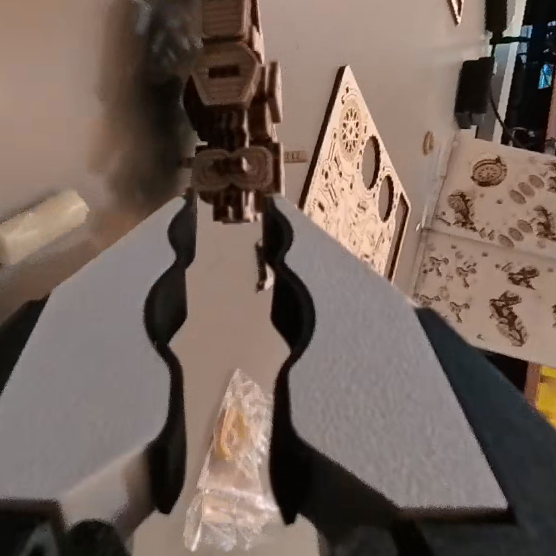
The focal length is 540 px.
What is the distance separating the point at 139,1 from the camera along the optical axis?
5.99 inches

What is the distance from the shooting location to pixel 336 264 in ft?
0.347

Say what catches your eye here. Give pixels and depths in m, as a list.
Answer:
- patterned box (529, 265): 0.460 m
- model (227, 74): 0.150 m

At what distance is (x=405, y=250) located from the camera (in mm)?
441

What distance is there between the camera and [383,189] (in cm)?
37.2

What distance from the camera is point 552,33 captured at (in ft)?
6.856

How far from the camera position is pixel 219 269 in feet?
0.690

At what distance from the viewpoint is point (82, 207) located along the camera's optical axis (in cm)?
13.5

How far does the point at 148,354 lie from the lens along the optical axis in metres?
0.083

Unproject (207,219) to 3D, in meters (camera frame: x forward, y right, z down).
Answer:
(0.199, -0.027, -0.023)

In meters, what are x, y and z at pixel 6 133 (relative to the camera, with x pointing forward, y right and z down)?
(0.121, -0.065, -0.035)
